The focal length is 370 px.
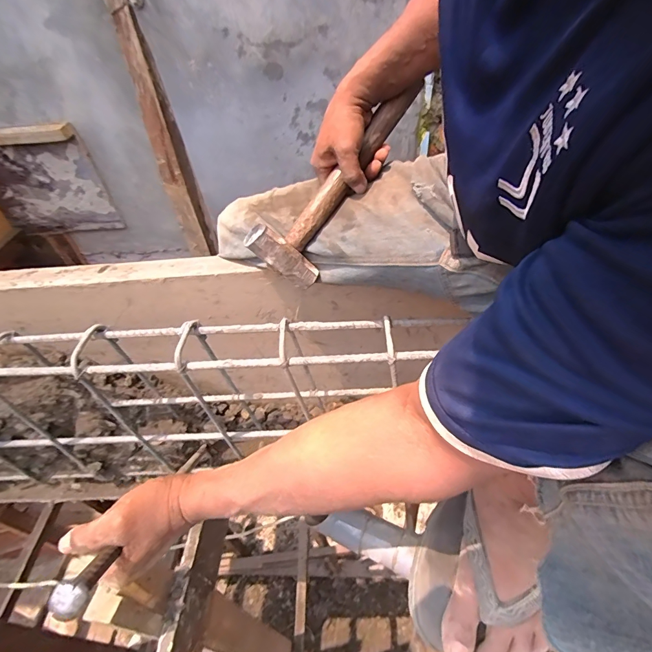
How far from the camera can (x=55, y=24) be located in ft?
3.207

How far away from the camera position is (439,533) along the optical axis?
374 millimetres

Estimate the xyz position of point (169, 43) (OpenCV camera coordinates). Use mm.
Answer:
(-429, -779, 1007)

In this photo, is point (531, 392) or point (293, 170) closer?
point (531, 392)

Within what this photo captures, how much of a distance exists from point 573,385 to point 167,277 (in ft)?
1.819

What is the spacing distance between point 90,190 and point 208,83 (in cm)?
60.0

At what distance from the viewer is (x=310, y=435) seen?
0.299 m

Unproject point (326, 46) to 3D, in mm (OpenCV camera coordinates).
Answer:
(3, -797, 1036)

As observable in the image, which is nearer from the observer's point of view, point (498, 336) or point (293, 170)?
point (498, 336)

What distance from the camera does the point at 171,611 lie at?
2.010 feet

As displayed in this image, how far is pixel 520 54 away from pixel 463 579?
1.311 ft

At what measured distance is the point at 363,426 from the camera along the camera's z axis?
0.276m

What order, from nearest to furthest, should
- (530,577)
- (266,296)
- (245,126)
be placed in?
(530,577)
(266,296)
(245,126)

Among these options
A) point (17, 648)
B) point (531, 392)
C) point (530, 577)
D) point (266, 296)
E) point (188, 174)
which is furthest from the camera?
point (17, 648)

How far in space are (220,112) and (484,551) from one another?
129.9 centimetres

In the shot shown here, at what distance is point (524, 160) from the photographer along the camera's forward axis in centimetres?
17.3

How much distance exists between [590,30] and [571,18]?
0.055 feet

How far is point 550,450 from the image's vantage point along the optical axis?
16.5 cm

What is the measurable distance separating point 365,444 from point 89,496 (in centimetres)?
73.2

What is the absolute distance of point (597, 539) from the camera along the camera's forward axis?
17.0 centimetres

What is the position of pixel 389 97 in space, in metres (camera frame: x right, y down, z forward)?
(0.081, -0.287, 0.458)

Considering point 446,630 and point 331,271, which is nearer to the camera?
point 446,630

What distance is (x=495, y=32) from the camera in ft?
0.634
